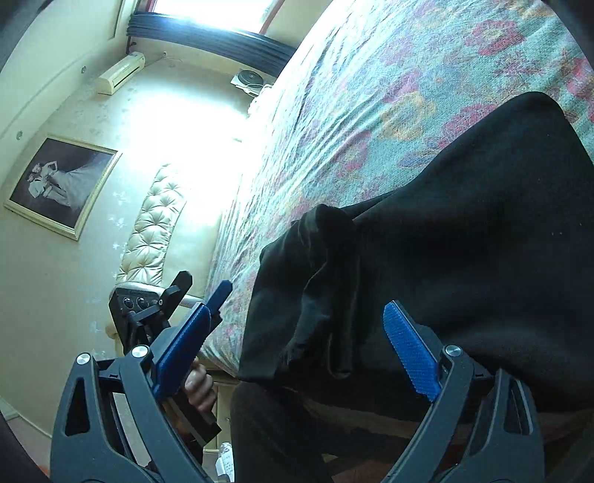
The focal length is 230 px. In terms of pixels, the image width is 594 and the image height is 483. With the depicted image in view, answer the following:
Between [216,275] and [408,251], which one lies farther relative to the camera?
[216,275]

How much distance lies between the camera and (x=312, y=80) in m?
0.547

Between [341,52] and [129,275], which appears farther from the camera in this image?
[129,275]

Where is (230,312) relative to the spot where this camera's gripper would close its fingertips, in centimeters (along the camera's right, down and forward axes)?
(-19.4, 16.6, 47.7)

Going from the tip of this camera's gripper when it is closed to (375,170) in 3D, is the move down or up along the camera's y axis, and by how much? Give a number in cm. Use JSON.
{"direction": "up", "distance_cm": 12.0}

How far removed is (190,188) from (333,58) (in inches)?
48.67

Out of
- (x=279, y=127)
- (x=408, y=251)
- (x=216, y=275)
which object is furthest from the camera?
(x=216, y=275)

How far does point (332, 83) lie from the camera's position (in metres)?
0.426

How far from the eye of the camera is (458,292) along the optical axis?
0.115 meters

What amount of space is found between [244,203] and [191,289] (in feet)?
1.984

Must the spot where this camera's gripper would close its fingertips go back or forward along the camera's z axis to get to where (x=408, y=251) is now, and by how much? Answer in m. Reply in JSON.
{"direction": "forward", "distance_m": 0.029}

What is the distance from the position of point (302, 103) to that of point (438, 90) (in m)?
0.471

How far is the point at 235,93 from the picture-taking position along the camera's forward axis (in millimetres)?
2176

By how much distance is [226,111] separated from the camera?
1947mm

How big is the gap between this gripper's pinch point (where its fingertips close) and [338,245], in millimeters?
88

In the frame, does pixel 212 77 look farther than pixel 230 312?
Yes

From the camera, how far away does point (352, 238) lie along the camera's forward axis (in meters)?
0.203

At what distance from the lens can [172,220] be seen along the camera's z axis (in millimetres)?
1250

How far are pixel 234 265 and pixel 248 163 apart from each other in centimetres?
54.0

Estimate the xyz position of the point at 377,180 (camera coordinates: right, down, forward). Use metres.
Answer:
(0.090, -0.069, 0.242)

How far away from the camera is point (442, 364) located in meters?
0.065

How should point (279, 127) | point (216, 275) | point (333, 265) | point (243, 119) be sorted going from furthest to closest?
point (243, 119)
point (216, 275)
point (279, 127)
point (333, 265)

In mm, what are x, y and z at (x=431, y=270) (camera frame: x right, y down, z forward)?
(93, 20, 139)

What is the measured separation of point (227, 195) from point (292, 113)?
927 mm

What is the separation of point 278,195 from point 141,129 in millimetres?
2023

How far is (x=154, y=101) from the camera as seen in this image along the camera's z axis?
68.60 inches

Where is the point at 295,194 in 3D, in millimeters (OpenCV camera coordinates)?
(-5, -88, 419)
